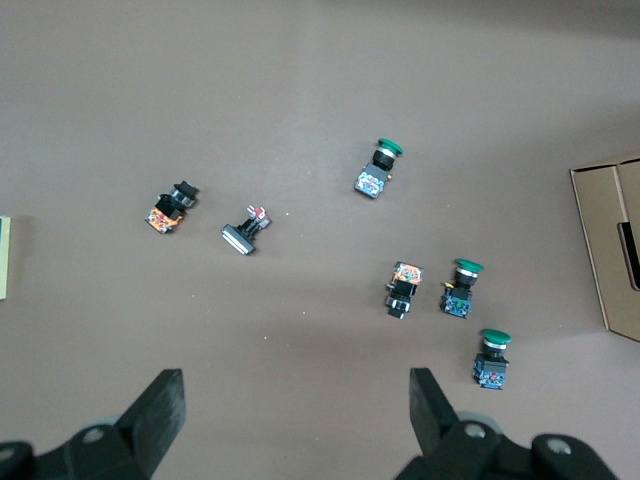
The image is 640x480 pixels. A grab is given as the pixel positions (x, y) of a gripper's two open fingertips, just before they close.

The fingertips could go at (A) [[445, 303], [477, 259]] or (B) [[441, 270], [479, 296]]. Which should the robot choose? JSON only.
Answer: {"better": "B", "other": "finger_hits_object"}

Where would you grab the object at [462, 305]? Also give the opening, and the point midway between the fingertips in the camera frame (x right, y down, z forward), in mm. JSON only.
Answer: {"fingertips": [[433, 281], [481, 293]], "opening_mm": 71, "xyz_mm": [191, 65, 546]}

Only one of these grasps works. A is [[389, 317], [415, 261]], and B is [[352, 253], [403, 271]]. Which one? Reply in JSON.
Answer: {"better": "A", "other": "finger_hits_object"}

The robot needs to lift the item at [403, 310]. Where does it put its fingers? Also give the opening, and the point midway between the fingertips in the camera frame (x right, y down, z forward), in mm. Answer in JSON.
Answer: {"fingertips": [[375, 277], [424, 300]], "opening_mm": 78, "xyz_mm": [109, 67, 547]}

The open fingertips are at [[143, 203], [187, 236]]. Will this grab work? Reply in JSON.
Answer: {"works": true}

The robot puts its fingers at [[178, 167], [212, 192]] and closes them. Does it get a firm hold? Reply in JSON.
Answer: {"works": false, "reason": "slips"}

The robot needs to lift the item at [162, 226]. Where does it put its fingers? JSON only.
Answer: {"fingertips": [[158, 192], [191, 219]]}

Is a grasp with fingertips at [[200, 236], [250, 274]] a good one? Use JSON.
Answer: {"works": false, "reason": "misses"}

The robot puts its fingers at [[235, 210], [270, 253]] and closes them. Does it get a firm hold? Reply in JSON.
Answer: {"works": true}

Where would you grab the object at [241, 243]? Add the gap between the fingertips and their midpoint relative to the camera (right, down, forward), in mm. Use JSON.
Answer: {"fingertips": [[229, 210], [265, 257]], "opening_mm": 82, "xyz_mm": [-106, -11, 545]}

